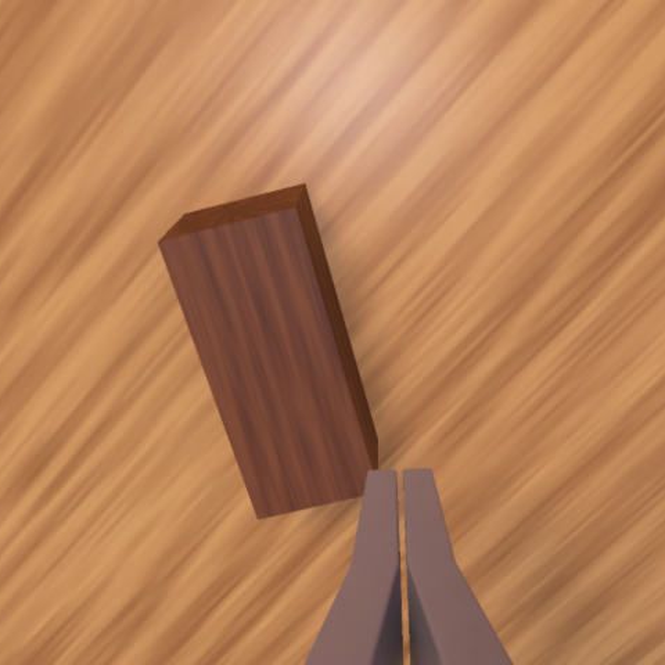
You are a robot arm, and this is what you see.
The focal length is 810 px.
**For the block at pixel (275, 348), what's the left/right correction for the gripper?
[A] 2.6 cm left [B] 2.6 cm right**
A

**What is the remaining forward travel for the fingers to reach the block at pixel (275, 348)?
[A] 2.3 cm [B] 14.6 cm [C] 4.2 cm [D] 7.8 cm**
C

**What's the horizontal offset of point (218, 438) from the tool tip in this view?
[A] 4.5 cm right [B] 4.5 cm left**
B

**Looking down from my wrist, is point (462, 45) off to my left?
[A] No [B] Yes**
A

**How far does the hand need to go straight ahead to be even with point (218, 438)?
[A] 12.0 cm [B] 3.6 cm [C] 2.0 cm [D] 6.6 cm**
D

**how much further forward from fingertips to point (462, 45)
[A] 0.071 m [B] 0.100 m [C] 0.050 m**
A

